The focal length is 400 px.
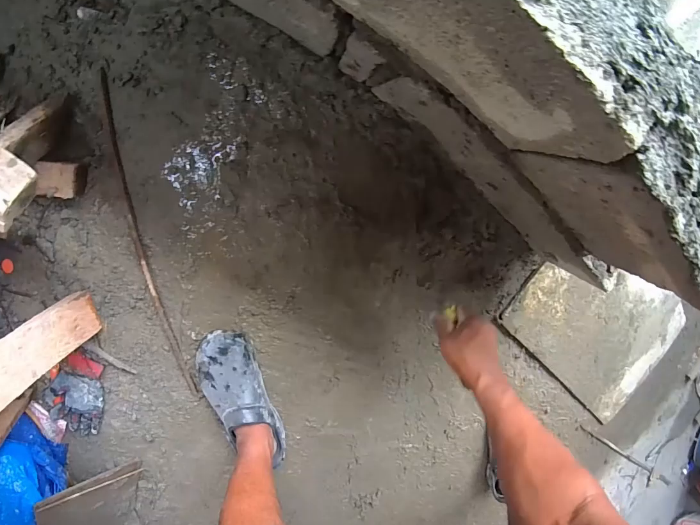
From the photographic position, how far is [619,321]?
811 mm

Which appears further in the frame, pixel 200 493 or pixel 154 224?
pixel 200 493

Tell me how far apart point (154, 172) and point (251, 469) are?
1.613 ft

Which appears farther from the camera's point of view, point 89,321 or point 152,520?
point 152,520

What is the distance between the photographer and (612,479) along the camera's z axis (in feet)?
3.66

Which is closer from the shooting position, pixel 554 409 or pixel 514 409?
pixel 514 409

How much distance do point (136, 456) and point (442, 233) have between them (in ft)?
2.55

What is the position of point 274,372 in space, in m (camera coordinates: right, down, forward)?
(-0.137, 0.198, 0.688)

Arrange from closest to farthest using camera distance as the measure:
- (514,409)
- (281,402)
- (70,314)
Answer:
(514,409) < (70,314) < (281,402)

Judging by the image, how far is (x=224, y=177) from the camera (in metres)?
0.58

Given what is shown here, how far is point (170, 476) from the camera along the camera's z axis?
0.73 m

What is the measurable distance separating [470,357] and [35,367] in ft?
2.03

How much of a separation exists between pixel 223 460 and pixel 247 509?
1.075 ft

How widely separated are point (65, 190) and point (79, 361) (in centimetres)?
32.8

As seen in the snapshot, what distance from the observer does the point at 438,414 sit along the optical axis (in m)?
0.80

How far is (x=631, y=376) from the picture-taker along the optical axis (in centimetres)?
90.5

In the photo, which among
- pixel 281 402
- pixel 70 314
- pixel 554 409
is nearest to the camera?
pixel 70 314

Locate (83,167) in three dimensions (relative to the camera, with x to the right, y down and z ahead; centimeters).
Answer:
(-43.0, -17.2, 52.5)

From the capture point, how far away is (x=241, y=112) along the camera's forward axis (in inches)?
21.90

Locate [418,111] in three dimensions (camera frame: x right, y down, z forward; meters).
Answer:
(0.082, -0.188, 0.457)

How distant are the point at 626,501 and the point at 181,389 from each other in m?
1.82

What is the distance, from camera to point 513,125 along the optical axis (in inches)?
11.49

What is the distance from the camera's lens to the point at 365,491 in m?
0.84
